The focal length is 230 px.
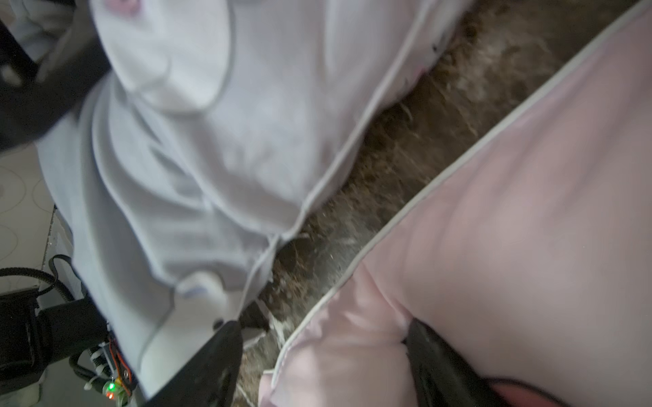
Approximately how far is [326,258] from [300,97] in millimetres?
121

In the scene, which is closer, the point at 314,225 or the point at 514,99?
the point at 514,99

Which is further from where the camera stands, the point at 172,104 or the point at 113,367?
the point at 113,367

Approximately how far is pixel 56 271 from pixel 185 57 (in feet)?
1.571

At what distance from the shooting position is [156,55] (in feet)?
0.249

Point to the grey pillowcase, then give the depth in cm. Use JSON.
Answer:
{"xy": [212, 141], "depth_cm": 8.1}

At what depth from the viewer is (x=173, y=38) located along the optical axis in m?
0.072

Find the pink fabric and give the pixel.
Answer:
(528,212)

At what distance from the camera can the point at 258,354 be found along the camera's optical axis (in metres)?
0.205

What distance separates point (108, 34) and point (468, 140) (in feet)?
0.536

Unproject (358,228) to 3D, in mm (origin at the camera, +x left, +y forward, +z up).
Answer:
(-24, 160, -17)

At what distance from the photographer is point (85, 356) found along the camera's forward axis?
1.067 feet

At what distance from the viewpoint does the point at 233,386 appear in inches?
3.47

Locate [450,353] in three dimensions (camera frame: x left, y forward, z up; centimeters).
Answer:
(-4.0, 7.2, -4.5)

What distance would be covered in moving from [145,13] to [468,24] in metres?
0.151

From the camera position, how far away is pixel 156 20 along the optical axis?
0.237 feet

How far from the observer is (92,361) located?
32.0 cm

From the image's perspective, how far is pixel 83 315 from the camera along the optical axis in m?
0.293

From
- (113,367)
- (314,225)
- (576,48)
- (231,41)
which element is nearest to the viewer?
(231,41)
